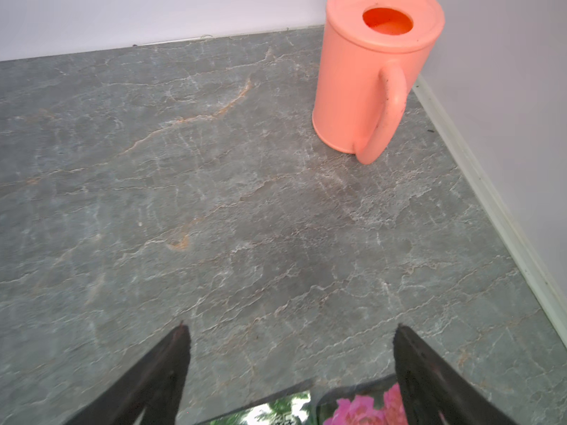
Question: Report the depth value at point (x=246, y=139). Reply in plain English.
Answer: The camera is 281 millimetres from point (x=246, y=139).

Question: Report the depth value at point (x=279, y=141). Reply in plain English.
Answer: The camera is 280 millimetres from point (x=279, y=141).

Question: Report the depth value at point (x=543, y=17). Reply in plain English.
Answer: The camera is 221 millimetres from point (x=543, y=17).

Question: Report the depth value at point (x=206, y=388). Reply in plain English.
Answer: The camera is 183 millimetres from point (x=206, y=388).

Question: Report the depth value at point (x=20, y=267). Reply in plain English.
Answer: The camera is 222 millimetres from point (x=20, y=267).

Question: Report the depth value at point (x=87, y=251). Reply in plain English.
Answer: The camera is 227 millimetres from point (x=87, y=251).

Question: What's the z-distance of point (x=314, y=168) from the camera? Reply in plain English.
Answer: Roughly 264 millimetres.

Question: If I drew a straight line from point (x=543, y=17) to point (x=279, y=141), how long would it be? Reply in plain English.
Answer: About 283 millimetres.

